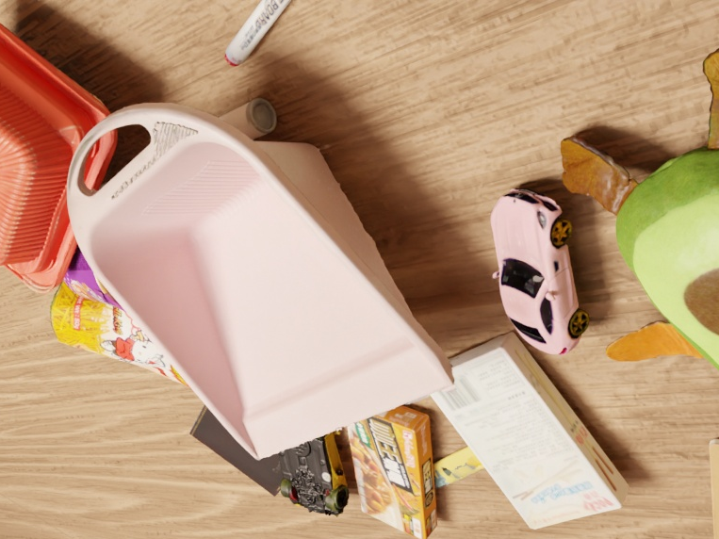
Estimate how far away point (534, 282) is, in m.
0.55
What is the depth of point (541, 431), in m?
0.66
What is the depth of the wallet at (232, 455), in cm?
94.2
